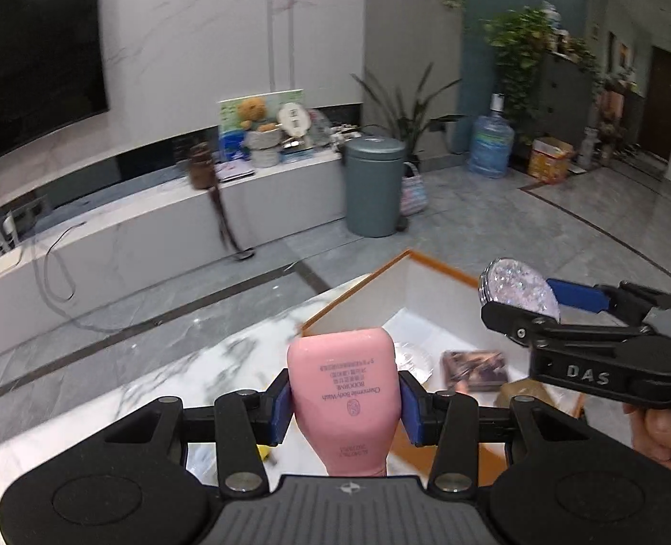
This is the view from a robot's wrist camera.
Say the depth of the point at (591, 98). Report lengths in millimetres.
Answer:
approx. 2326 mm
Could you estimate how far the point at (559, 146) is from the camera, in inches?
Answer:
approx. 84.3 in
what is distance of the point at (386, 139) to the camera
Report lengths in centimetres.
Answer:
approx. 138.7 cm
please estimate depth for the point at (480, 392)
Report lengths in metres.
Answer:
approx. 0.397 m
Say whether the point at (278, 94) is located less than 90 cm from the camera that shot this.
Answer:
nope
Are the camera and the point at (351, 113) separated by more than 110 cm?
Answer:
yep
